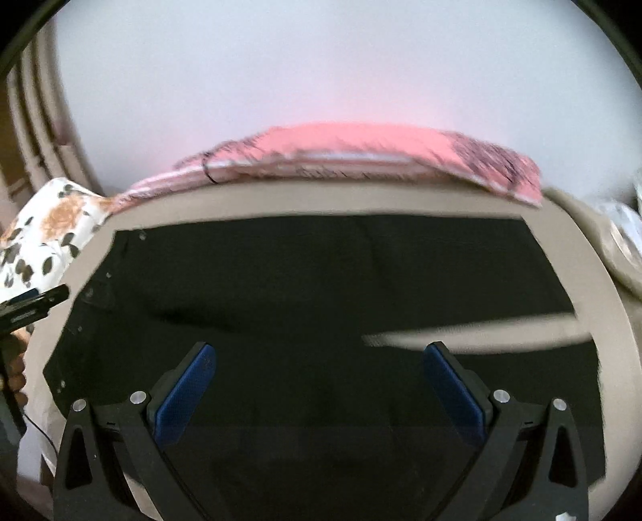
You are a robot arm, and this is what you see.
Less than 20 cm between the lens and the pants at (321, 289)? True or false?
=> false
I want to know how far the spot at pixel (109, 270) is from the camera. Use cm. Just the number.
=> 31.7
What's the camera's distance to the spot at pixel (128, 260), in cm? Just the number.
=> 33.1
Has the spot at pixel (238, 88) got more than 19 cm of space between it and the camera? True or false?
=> true
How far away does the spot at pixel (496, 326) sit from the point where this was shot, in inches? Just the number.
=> 8.1
